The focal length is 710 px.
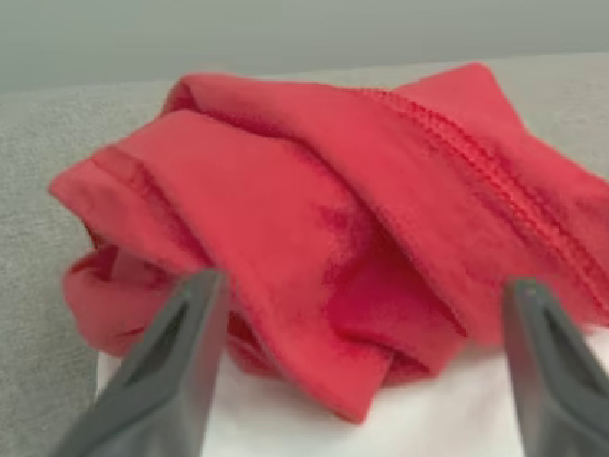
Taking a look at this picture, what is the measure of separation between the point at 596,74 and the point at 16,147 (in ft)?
1.246

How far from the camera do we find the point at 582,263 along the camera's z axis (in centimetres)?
15.0

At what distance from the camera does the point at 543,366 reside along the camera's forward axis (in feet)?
0.272

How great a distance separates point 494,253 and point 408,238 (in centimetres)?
2.0

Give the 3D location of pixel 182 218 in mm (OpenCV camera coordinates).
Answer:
(-24, -2, 140)

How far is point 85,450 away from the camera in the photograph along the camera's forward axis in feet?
0.247

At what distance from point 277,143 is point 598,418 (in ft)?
0.327

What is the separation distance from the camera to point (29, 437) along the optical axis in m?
0.208

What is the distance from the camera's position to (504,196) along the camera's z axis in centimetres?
14.6

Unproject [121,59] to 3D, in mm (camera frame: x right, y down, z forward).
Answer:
(-165, -153, 660)

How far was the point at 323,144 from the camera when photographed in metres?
0.151

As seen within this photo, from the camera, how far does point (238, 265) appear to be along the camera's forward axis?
0.135 metres

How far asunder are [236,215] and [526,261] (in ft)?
0.204

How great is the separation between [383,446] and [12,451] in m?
0.122

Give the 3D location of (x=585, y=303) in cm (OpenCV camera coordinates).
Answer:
(6.2, 1.7, 15.1)

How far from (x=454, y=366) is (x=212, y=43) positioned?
1.950 feet

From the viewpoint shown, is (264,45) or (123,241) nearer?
(123,241)

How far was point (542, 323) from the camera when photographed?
0.090 meters

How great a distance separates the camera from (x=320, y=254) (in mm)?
144

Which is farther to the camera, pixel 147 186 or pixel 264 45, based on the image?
pixel 264 45
